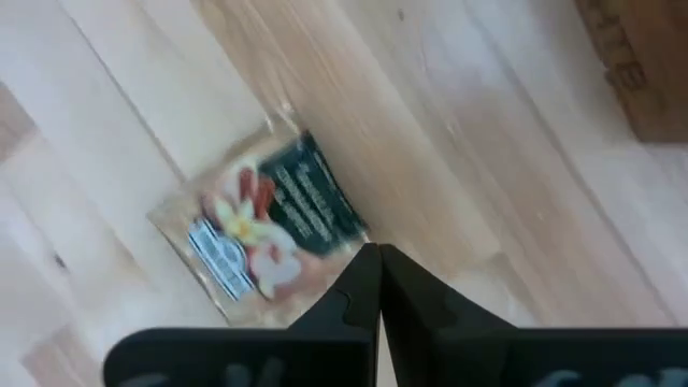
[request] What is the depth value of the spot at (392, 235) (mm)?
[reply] 132 mm
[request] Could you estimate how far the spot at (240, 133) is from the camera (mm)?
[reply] 133 mm
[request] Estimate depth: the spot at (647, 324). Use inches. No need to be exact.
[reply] 5 in
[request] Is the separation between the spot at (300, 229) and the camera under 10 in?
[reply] yes
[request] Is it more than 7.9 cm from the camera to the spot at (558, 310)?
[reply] yes
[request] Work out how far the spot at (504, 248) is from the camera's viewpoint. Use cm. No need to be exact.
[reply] 13 cm
